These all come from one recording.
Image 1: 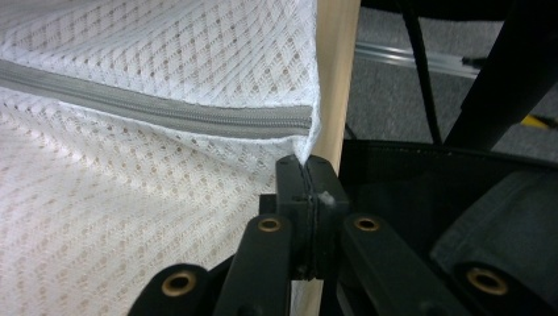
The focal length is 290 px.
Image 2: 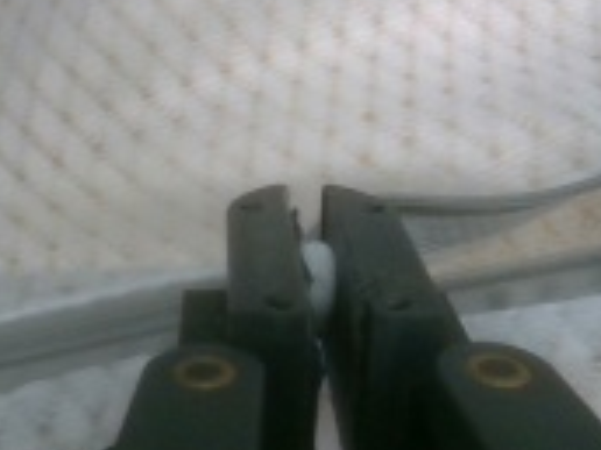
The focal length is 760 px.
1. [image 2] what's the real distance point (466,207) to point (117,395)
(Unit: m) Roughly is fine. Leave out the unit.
0.06
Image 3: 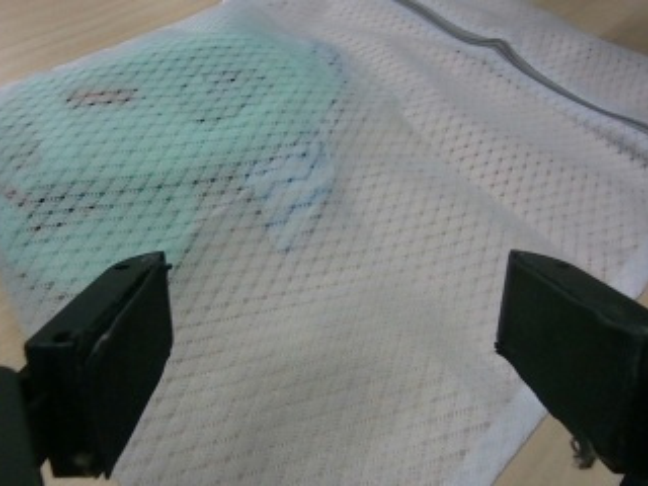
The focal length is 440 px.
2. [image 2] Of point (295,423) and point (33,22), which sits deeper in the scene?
point (33,22)
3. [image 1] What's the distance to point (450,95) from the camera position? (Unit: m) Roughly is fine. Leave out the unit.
0.83
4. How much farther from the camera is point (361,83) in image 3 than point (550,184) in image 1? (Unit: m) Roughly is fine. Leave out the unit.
0.08
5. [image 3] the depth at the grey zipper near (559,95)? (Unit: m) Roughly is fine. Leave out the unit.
0.28
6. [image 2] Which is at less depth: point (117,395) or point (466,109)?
point (117,395)
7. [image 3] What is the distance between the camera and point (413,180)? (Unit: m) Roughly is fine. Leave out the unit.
0.22
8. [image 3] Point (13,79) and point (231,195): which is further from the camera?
point (13,79)
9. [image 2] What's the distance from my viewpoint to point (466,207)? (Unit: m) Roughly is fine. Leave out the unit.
0.11
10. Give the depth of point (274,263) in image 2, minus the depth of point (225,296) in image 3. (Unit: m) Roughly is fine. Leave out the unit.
-0.09
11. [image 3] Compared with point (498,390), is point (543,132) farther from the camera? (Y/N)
Y
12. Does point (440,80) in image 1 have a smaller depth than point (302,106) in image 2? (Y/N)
N
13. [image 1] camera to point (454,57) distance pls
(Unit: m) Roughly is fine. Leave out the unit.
0.88
